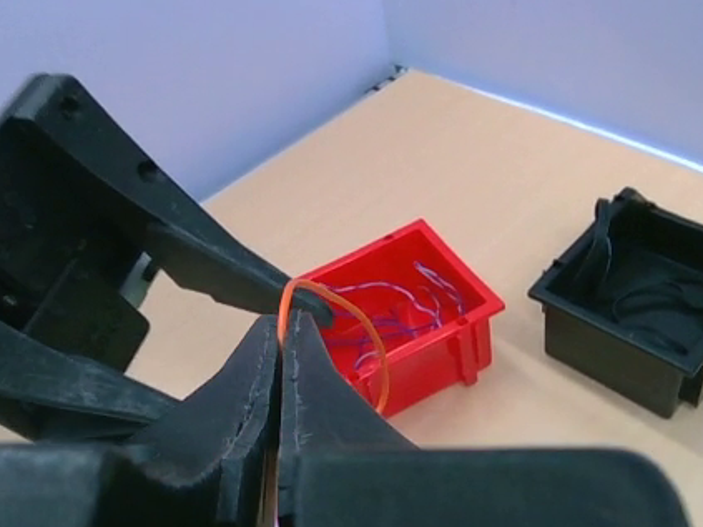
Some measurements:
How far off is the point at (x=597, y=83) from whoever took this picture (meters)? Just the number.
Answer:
0.695
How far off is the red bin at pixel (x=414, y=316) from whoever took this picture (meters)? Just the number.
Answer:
0.573
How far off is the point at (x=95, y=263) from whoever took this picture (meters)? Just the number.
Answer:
0.234
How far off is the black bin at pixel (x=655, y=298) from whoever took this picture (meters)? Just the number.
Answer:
0.555
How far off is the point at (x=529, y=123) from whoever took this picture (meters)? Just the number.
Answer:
0.761
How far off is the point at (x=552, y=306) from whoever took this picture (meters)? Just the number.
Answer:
0.479
